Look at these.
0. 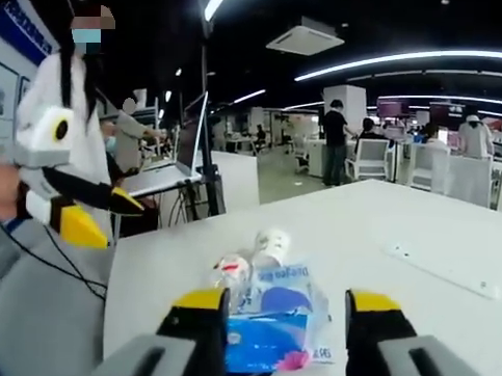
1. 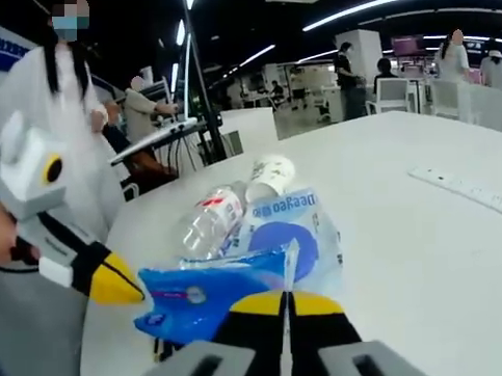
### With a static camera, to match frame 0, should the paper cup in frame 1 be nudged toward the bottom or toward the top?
toward the bottom

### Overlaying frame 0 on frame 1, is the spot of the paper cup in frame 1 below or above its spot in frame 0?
above

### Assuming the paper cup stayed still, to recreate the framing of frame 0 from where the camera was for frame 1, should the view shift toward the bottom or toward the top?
toward the top

